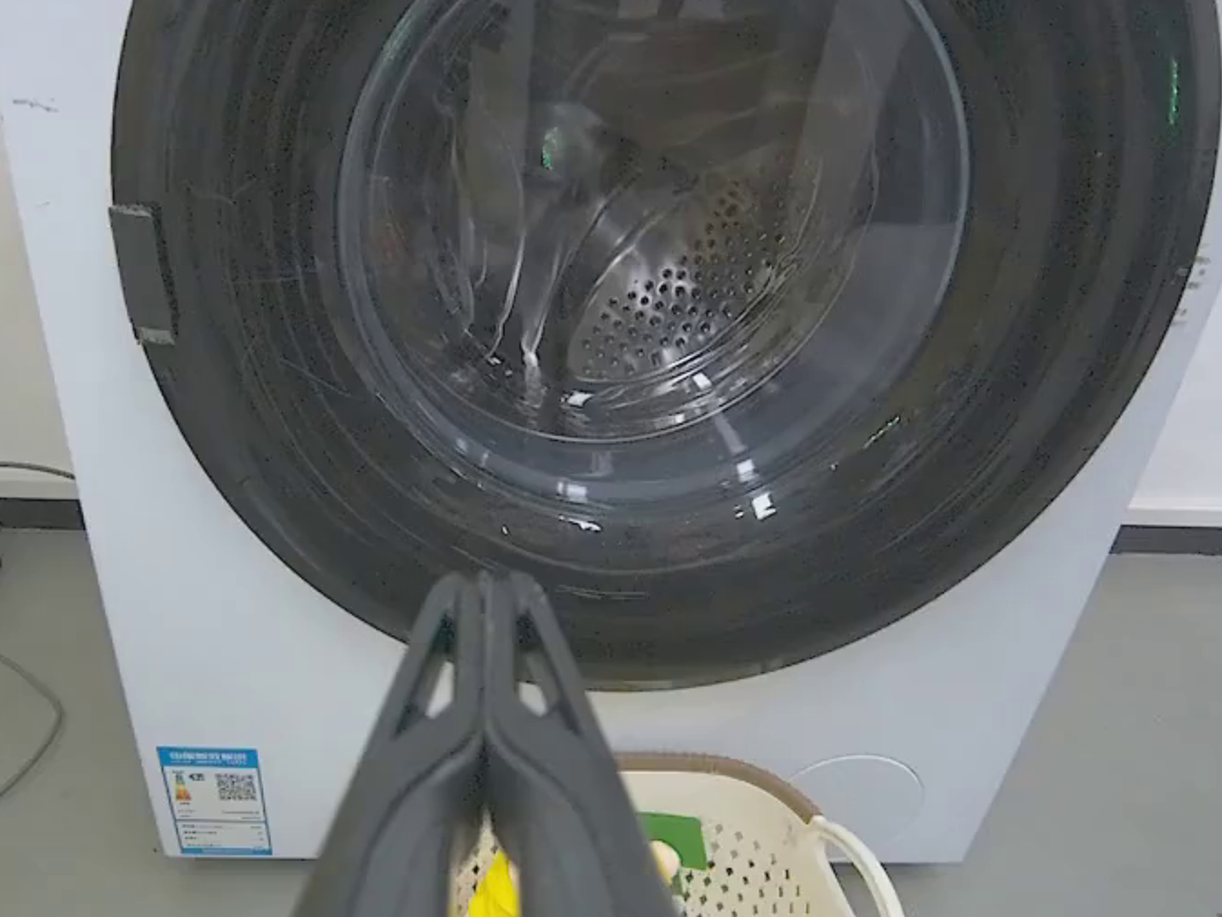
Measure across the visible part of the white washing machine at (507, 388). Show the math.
Actual span ~ 60.7 cm
Opposite edges: (60, 388), (1175, 388)
Span in the image = 1175 - 60 = 1115 px
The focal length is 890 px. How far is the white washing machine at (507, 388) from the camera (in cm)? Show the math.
Depth = focal length * actual span / span in the image = 890 * 60.7 / 1115 = 48.5 cm
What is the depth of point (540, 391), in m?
0.523
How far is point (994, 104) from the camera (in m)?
0.394
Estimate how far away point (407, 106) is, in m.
0.431
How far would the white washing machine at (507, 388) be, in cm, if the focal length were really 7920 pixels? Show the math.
Depth = focal length * actual span / span in the image = 7920 * 60.7 / 1115 = 431.2 cm
